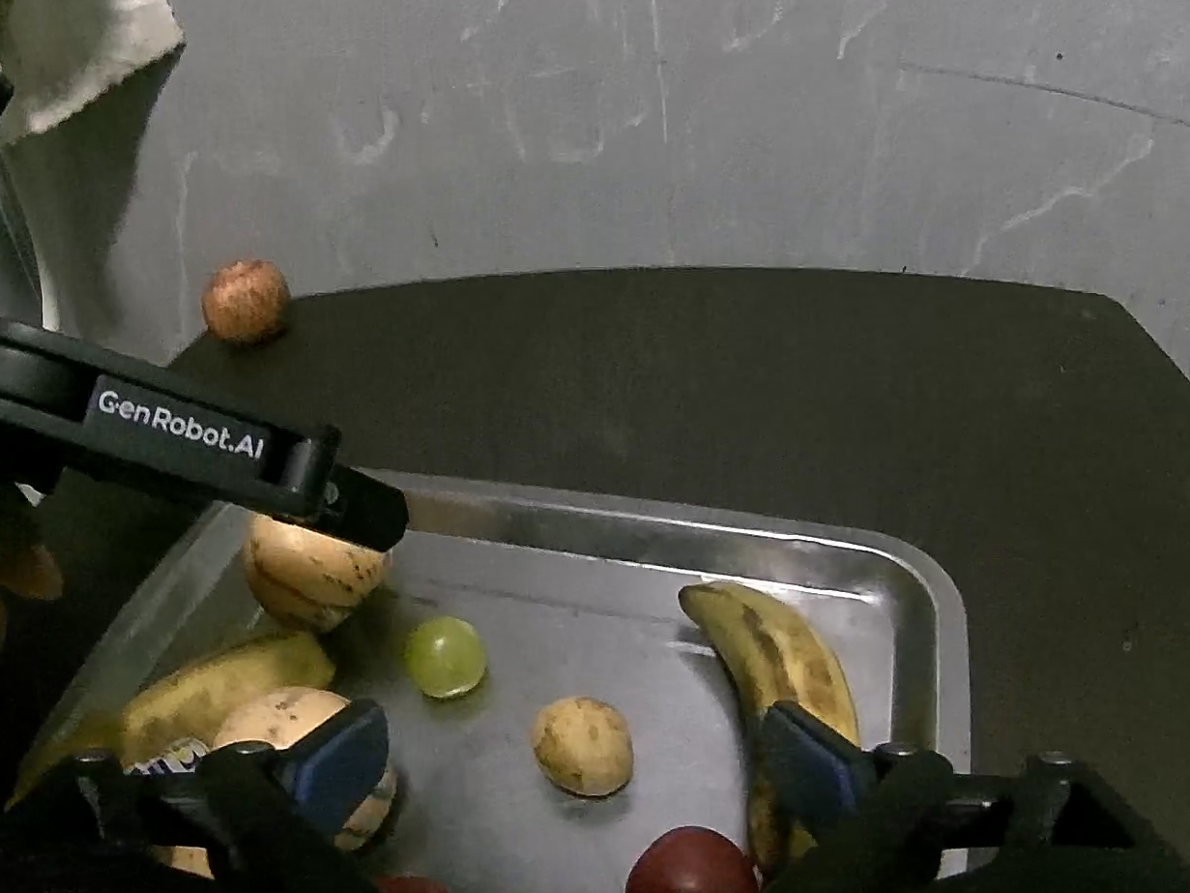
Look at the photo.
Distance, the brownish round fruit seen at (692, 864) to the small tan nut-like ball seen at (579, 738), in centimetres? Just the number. 5.6
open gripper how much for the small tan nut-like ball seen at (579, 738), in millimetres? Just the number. 30
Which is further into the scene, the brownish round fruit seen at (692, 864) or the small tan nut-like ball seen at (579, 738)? small tan nut-like ball
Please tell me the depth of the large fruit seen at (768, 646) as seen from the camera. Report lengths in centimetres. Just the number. 21.0
